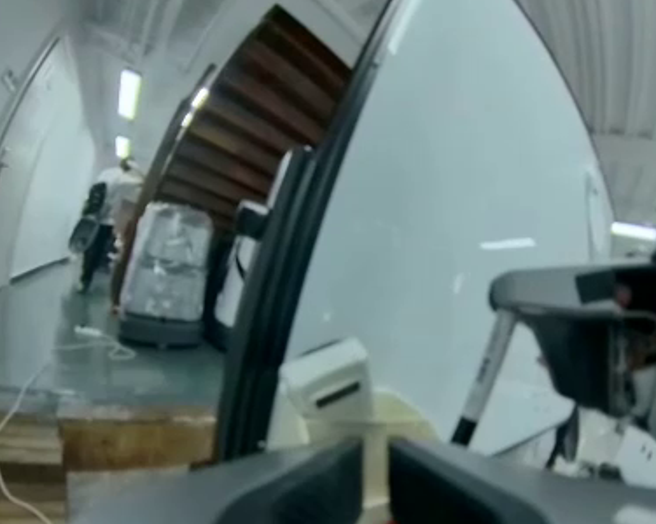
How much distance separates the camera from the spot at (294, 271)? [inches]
That's 7.5 in.
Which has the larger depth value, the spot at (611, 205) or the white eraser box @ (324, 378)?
The spot at (611, 205) is the farther one.
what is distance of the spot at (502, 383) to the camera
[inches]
Roughly 13.2 in.
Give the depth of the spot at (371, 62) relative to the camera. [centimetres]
Roughly 21.6 cm.
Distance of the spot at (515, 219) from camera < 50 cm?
Yep
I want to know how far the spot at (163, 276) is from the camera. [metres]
It's 1.953 m away.
